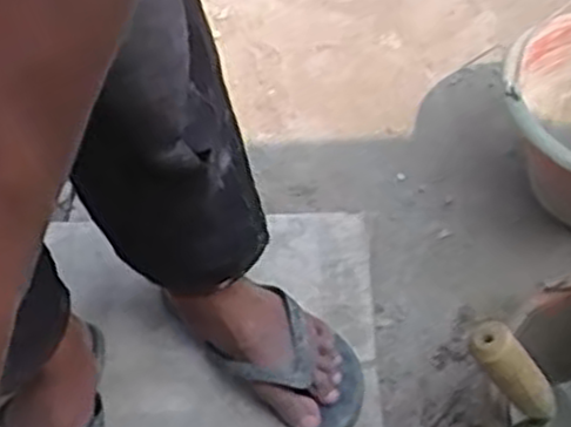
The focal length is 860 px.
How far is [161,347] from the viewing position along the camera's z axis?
2.953ft

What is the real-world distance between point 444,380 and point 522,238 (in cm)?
21.0

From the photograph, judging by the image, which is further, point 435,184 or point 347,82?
point 347,82

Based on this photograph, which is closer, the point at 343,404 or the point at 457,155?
the point at 343,404

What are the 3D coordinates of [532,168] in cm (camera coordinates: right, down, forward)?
(30.1, -5.5, 103.1)

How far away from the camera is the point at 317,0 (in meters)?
1.240

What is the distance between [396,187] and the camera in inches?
41.27

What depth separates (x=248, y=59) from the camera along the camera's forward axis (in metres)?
1.148

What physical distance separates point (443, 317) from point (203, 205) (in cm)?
34.6

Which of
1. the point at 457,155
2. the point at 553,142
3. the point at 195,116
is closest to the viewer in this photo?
the point at 195,116

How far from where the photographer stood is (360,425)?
2.797 ft

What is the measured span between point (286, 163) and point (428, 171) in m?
0.175

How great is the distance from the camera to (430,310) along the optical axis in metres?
0.925

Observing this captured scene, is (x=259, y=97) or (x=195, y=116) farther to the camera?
(x=259, y=97)

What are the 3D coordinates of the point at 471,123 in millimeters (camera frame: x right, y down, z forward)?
(237, -115, 1082)

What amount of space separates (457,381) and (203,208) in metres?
0.356

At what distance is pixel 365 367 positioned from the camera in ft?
2.910

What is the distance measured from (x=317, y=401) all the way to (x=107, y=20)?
0.698 m

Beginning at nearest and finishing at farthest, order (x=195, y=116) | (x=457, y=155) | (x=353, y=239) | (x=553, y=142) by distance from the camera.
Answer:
(x=195, y=116), (x=553, y=142), (x=353, y=239), (x=457, y=155)

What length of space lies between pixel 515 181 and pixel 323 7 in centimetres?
38.8

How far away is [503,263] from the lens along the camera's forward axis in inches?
38.22

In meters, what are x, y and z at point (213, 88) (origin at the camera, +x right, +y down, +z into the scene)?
(-0.056, -0.097, 0.672)

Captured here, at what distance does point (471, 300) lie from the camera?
0.945 meters
